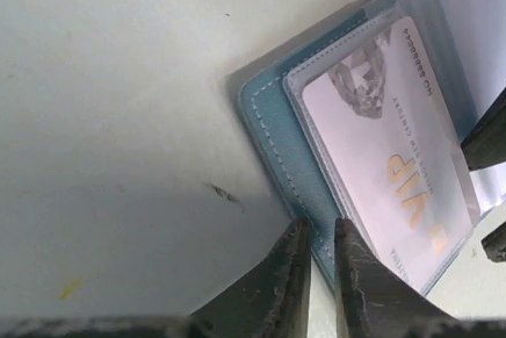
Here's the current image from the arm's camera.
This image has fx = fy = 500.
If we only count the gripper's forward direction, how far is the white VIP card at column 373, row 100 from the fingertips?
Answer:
36 millimetres
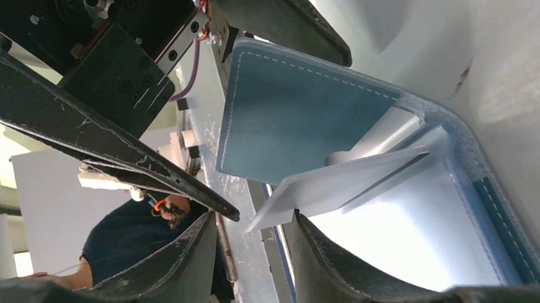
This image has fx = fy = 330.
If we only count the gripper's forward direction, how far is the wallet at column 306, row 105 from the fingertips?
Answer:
17 millimetres
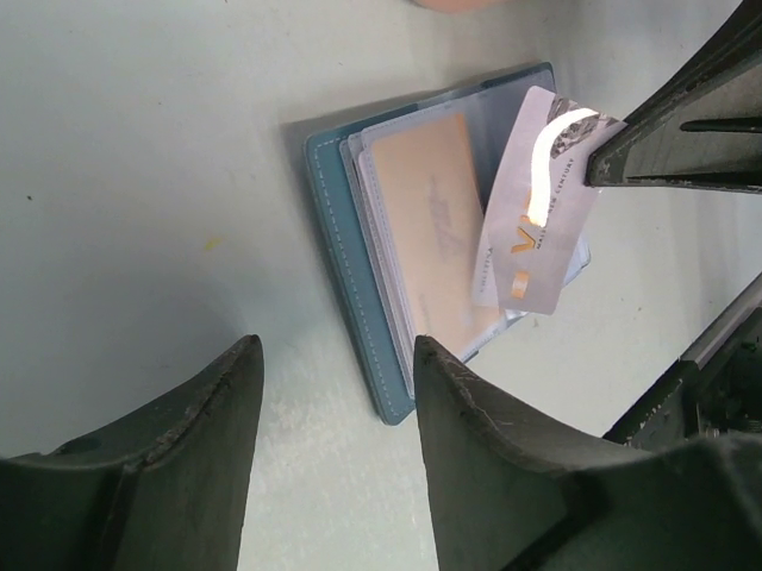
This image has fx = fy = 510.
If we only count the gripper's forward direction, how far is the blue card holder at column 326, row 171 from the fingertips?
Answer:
45 millimetres
